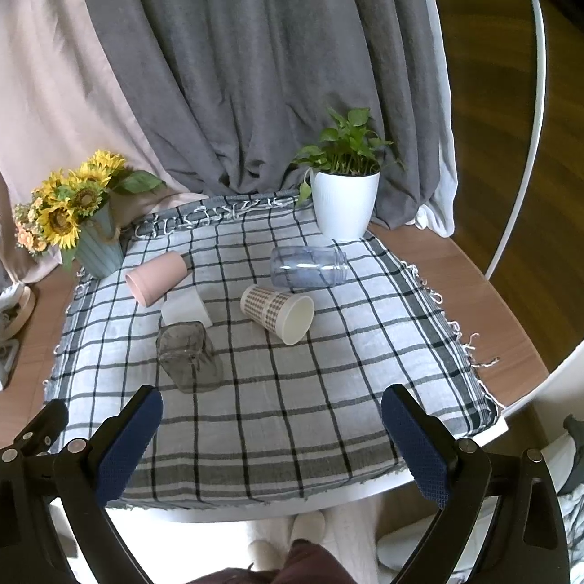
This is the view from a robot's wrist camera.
Question: Identify the one closer to the camera: the pink cup at (156, 276) or the patterned paper cup at (285, 315).
Answer: the patterned paper cup

Question: Does the patterned paper cup at (285, 315) measure less than 88 mm from side to side?
Answer: yes

Question: Find the distance between the pink cup at (156, 276) and the green plant at (363, 144).
Answer: 430 mm

Question: What's the biggest dimension of the patterned paper cup at (285, 315)?
Answer: 107 mm

Question: please estimate depth for the green plant at (363, 144)
Answer: 395 mm

